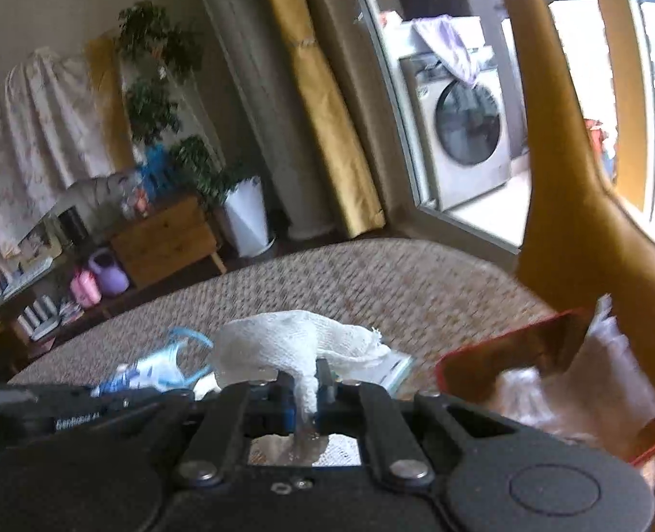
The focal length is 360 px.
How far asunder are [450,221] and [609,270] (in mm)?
942

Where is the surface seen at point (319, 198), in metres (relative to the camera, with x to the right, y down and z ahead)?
(-0.041, -0.339, 1.783)

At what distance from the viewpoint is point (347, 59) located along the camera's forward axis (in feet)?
4.376

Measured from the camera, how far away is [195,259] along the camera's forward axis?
1.740 metres

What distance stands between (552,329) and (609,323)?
6.9 centimetres

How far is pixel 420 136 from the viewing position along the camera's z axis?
1593 mm

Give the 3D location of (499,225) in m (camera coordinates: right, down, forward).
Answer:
(0.836, -0.205, 1.590)

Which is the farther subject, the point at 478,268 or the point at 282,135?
the point at 282,135

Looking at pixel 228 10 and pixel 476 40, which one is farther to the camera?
pixel 476 40

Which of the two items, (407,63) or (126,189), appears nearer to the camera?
(407,63)

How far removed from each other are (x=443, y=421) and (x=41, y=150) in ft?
6.973

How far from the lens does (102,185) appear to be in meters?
1.678

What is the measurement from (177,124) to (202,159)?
0.228 metres

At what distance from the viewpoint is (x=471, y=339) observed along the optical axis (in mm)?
410

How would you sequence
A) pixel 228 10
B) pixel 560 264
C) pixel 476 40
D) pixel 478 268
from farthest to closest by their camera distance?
pixel 476 40 > pixel 228 10 > pixel 560 264 > pixel 478 268

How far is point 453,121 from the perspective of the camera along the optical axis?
160.0 cm

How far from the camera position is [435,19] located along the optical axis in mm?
1403

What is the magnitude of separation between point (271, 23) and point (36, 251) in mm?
1794

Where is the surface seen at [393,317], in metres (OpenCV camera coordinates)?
(0.092, 0.070, 0.490)

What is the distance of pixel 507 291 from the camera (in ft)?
1.508

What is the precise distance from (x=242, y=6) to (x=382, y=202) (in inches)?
45.61

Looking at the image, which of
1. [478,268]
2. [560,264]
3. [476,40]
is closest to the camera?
[478,268]

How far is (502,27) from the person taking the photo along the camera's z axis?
1.581m
